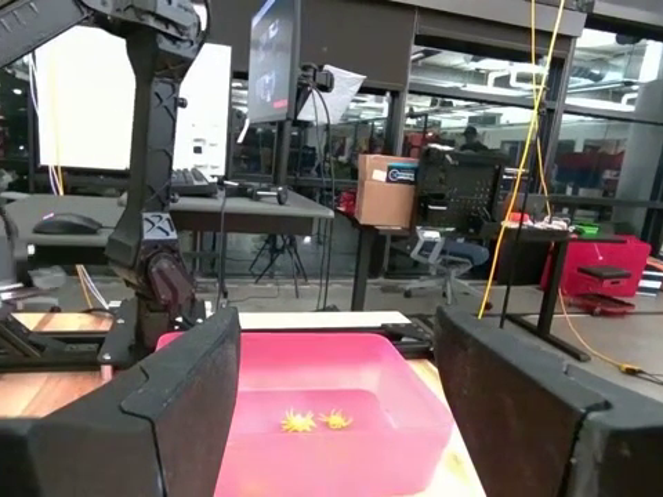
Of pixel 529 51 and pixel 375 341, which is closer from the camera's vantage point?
pixel 375 341

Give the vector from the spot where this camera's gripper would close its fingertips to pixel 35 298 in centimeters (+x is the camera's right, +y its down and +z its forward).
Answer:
(-27.8, 2.8, 28.6)

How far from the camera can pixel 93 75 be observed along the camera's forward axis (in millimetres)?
2590

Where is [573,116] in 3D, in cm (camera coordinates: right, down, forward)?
(232.7, -127.4, 446.2)

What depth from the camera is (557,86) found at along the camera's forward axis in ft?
12.925

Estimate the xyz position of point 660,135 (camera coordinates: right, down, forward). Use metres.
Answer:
(3.316, -1.139, 4.724)

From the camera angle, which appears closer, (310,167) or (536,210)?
(536,210)

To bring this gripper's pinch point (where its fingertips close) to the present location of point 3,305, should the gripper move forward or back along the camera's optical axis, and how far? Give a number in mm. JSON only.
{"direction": "forward", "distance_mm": 232}

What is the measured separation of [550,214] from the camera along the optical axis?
2.950m

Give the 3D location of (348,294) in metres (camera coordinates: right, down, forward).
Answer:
(0.119, 0.338, 3.307)

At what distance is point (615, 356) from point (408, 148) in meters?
2.068

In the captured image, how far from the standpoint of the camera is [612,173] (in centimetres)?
471.1

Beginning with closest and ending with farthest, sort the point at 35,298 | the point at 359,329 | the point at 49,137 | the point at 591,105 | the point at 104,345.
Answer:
1. the point at 35,298
2. the point at 104,345
3. the point at 359,329
4. the point at 49,137
5. the point at 591,105

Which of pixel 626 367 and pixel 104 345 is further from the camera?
pixel 626 367

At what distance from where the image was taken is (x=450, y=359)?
96mm

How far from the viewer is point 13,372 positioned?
476 millimetres

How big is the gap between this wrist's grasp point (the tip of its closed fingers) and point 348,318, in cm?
63.7

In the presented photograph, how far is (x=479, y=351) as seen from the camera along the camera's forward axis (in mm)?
84

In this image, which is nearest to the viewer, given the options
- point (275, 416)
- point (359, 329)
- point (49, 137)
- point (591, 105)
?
point (275, 416)

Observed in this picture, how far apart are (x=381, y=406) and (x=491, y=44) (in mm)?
3820

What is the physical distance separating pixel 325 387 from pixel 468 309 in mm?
3070

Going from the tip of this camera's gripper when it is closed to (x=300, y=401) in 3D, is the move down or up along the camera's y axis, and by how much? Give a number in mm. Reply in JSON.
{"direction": "down", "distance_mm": 149}

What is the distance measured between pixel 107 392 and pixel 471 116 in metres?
4.090

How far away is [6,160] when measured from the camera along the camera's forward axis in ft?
9.407

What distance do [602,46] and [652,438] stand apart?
17.503 ft

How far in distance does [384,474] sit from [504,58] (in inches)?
159.43

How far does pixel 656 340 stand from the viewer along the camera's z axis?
3259 millimetres
